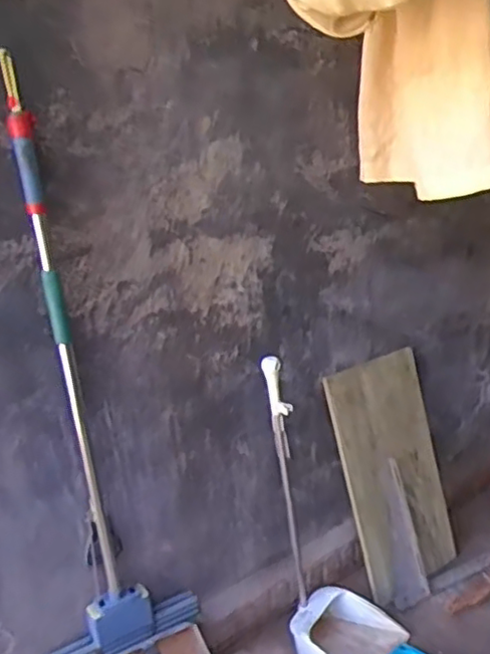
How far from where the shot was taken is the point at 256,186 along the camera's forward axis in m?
1.520

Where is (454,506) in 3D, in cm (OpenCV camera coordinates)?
(67.3, 57.8, 206.3)

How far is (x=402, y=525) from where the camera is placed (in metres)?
1.837

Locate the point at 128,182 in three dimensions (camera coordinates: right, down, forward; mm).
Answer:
(-229, -283, 1331)

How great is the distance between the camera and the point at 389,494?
1.837 meters

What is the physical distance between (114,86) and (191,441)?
786mm

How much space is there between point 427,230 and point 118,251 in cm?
92.5

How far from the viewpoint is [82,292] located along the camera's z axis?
1.342 metres

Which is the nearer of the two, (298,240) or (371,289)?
(298,240)

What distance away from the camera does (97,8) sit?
1.237 metres

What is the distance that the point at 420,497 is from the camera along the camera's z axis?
1.869 meters

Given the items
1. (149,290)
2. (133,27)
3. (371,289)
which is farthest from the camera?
(371,289)

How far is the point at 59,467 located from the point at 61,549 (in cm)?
19.1

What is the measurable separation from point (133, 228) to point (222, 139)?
0.277 metres

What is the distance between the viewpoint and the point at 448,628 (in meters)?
1.691

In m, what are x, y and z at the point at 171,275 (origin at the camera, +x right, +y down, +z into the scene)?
(-0.159, -0.109, 1.450)

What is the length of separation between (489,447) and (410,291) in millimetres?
728

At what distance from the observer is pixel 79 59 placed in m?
1.231

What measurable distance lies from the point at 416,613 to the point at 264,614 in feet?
1.390

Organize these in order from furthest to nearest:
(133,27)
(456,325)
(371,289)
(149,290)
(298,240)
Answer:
(456,325) > (371,289) > (298,240) > (149,290) > (133,27)

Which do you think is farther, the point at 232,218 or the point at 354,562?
the point at 354,562

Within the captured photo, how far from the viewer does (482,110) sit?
1369mm

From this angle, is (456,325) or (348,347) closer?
(348,347)
